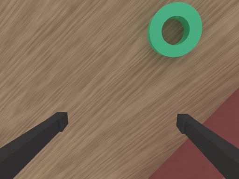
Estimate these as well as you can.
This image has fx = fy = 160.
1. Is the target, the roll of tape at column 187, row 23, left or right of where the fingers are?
right
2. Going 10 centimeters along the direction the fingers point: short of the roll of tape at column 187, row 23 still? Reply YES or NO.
NO.
